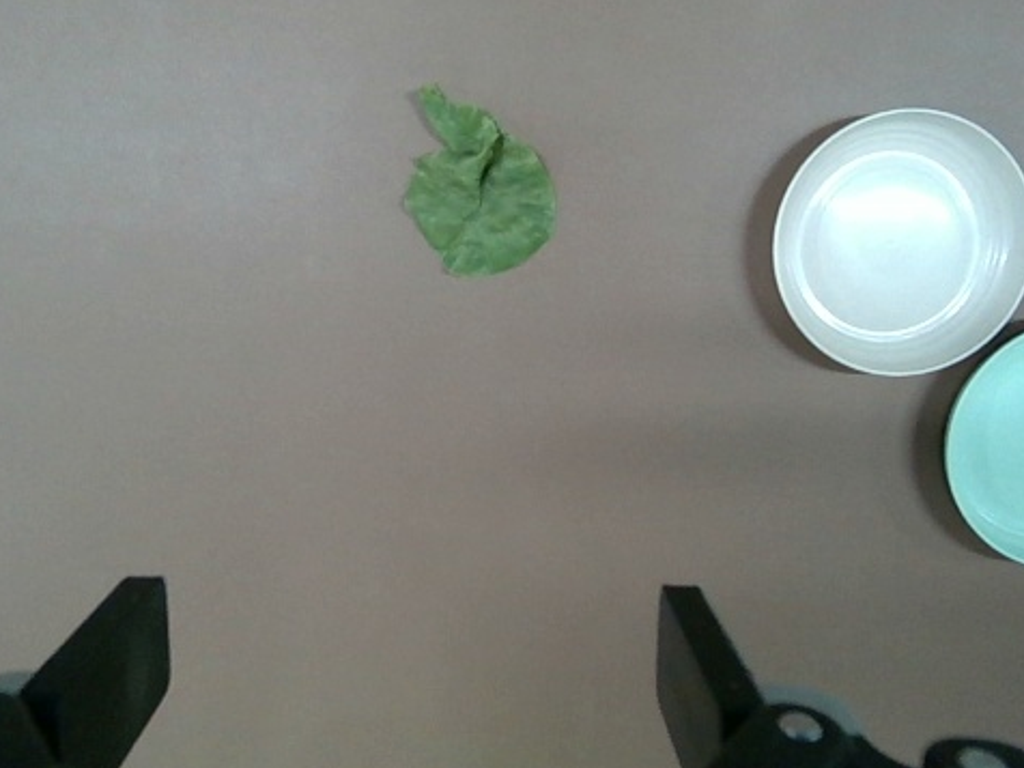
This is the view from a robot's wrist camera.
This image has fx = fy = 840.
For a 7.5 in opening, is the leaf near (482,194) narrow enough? Yes
